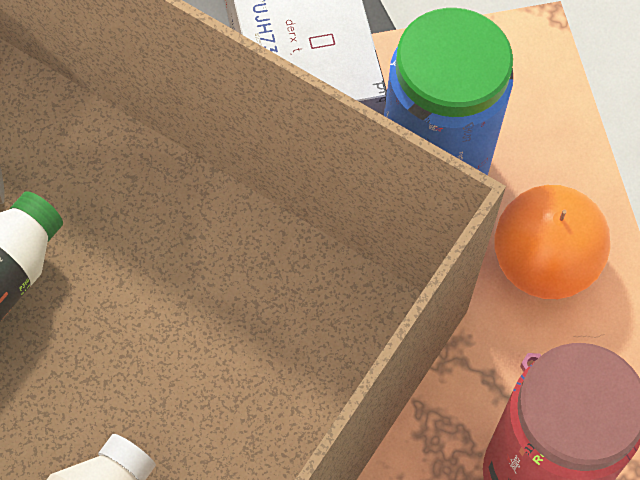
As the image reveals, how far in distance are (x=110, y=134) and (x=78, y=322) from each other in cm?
13.0

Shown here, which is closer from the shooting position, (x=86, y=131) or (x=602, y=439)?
(x=602, y=439)

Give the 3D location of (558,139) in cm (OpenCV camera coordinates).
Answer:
(15.4, -6.5, 91.9)

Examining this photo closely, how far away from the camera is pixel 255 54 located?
2.444ft

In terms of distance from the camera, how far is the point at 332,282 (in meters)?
0.871

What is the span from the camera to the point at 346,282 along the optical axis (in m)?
0.871

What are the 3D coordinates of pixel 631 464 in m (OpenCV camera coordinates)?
(0.182, 0.131, 0.830)

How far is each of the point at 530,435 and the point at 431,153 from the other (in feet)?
0.490

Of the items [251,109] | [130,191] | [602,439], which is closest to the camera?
[602,439]

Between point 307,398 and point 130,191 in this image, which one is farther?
point 130,191

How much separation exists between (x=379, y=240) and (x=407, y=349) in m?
0.143

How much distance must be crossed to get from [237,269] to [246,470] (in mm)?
127

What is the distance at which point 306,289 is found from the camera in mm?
869

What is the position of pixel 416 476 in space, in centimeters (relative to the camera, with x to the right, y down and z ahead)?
(5.6, 13.7, 82.4)

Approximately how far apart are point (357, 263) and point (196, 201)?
4.29 inches

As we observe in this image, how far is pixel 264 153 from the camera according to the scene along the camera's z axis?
840mm

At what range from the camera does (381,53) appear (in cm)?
94.4

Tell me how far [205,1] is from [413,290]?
0.825ft

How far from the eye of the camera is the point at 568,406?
0.701 metres

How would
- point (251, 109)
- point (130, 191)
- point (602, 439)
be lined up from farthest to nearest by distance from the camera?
point (130, 191) → point (251, 109) → point (602, 439)

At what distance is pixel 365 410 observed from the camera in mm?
695

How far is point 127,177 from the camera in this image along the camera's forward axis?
2.946ft

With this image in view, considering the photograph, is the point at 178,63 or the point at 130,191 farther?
the point at 130,191
